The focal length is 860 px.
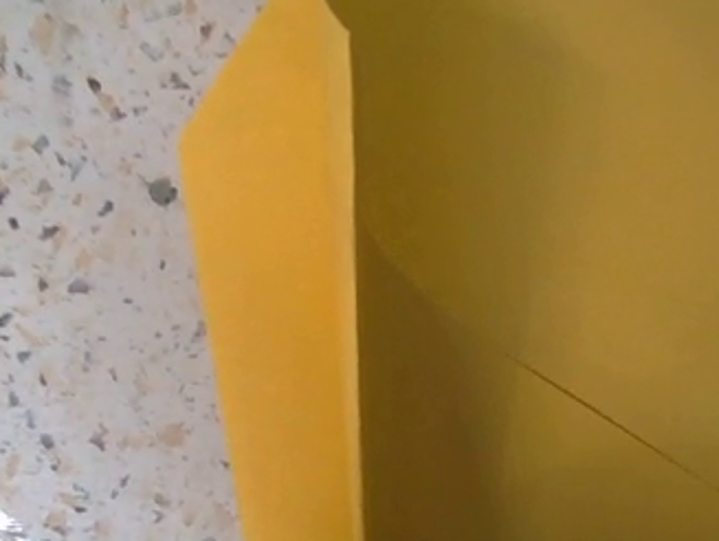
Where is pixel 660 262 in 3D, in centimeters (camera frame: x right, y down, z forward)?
(3.4, -0.1, 9.8)

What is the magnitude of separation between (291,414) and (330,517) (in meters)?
0.013

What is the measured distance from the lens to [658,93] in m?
0.101

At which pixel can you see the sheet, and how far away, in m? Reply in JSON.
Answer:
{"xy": [643, 166], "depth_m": 0.100}

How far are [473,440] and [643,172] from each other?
0.036 m

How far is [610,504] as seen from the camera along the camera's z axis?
95mm

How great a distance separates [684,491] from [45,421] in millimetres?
78

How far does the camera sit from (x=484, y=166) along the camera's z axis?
0.103m

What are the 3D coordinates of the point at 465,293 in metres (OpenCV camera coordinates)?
(0.012, 0.003, 0.101)

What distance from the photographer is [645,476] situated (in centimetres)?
9.5

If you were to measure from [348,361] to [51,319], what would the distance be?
0.039m

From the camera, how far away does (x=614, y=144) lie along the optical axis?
10.1 centimetres

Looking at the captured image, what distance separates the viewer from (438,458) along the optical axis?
9.9 centimetres

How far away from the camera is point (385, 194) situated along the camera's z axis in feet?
0.343

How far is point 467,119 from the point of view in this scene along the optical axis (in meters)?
0.104
